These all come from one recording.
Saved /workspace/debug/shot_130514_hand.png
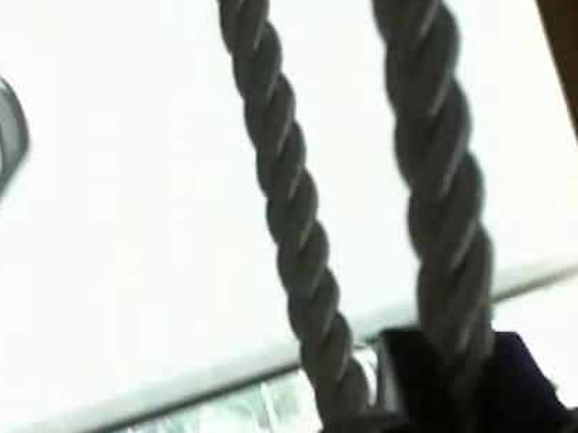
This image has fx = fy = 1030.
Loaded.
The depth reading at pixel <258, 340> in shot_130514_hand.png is 1.35 meters.
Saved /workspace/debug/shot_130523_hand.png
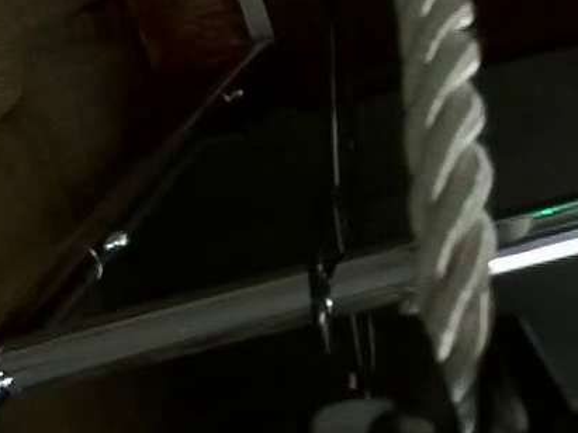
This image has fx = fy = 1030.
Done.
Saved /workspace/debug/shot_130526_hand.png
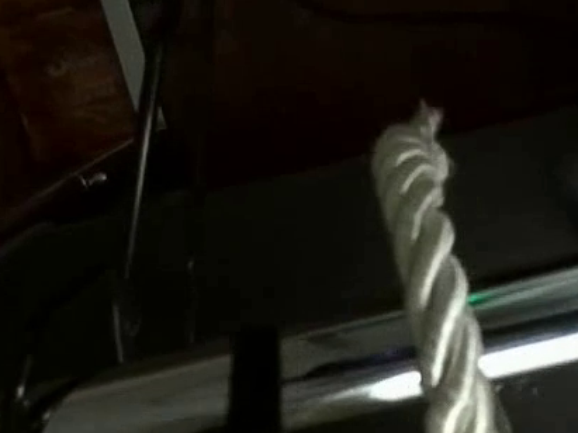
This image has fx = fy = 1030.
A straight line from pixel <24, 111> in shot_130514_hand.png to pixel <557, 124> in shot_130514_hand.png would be 0.73 meters long.
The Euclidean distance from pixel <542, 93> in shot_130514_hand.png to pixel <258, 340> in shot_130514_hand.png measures 0.53 meters.
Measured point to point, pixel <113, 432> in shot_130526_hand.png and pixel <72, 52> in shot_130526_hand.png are 0.87 meters apart.
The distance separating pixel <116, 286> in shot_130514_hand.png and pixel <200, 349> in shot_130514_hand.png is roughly 0.14 meters.
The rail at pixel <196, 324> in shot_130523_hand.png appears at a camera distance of 0.37 meters.
